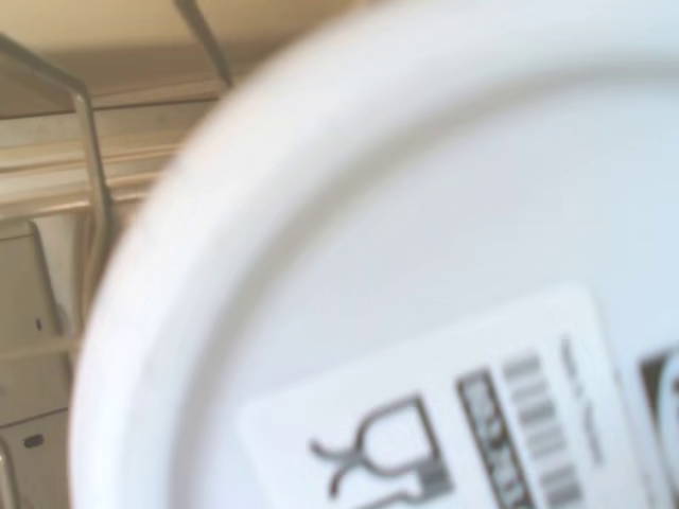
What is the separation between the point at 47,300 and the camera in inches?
13.91

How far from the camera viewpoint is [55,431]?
34.8cm
